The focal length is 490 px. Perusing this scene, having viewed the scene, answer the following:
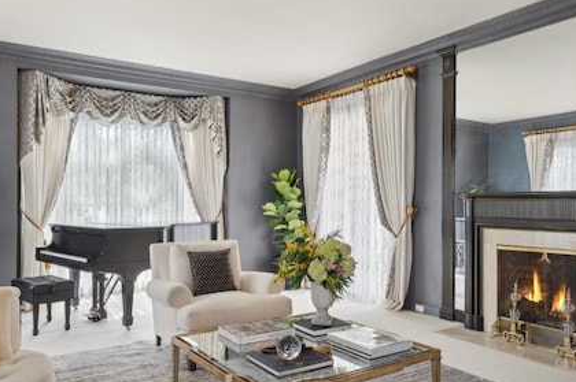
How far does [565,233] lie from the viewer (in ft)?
13.5

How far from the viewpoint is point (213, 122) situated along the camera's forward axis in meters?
7.06

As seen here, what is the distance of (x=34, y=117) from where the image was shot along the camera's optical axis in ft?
19.2

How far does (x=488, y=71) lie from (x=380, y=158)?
62.9 inches

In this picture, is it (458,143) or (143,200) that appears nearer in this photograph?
(458,143)

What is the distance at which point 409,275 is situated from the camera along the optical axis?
567 cm

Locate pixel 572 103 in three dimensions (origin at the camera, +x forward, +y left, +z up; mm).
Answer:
(4177, -2440, 749)

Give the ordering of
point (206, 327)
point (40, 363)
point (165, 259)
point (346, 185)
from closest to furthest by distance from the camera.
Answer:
point (40, 363) < point (206, 327) < point (165, 259) < point (346, 185)

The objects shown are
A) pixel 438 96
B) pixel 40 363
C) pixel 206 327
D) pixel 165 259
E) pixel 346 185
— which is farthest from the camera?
pixel 346 185

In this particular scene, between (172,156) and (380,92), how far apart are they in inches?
121

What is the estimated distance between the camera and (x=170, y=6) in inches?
175

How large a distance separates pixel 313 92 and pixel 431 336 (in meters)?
4.08

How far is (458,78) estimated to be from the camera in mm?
5111

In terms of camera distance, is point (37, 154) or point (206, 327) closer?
point (206, 327)

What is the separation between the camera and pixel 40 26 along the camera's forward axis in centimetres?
500

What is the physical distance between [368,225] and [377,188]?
0.55 m

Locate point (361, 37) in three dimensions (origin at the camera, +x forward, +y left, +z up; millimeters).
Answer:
(5198, -769, 1591)

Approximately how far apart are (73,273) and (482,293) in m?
4.56

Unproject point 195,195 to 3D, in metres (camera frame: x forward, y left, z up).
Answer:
(7.01, 1.30, -0.07)

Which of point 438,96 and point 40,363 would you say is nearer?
point 40,363

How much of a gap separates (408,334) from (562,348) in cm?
132

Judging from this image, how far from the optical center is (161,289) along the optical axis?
401cm

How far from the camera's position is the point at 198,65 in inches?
248
